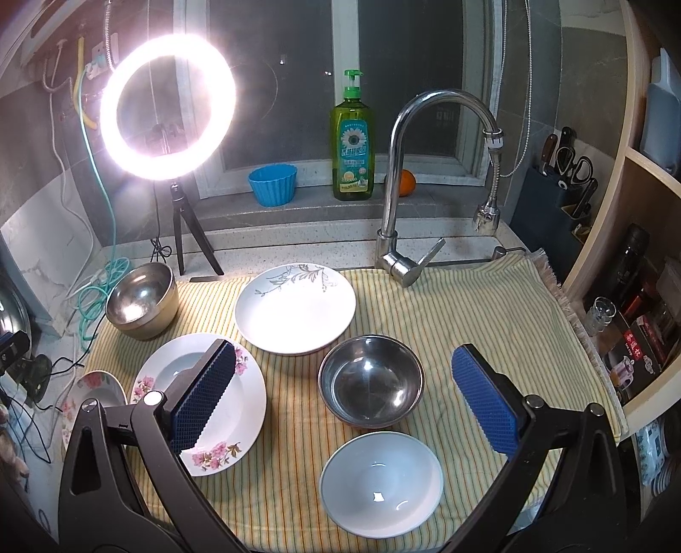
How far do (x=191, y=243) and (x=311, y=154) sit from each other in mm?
370

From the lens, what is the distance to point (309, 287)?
0.437m

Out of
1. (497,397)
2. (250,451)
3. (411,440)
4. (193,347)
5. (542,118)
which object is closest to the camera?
(497,397)

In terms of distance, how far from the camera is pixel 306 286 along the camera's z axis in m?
0.438

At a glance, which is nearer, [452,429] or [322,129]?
[452,429]

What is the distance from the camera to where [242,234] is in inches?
22.32

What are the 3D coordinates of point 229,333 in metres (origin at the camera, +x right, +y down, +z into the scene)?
(-0.170, 0.097, 0.364)

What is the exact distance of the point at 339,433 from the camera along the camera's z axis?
26.1cm

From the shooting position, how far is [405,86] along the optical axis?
520 mm

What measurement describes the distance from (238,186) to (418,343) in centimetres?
56.0

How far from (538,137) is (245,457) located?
0.801 meters

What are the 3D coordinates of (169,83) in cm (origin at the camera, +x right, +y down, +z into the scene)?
(-38.6, -41.7, 38.0)

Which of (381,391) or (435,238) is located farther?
(435,238)

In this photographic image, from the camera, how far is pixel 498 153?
13.14 inches

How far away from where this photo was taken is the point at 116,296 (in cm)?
33.7

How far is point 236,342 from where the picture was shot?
32.7 centimetres

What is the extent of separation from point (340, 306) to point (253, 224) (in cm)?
30.7

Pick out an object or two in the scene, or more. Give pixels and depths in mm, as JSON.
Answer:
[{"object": "plain white bowl", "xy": [381, 483], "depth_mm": 198}, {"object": "grey leaf sprig", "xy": [310, 274], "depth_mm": 444}, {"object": "striped yellow cloth", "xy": [468, 306], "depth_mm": 393}]
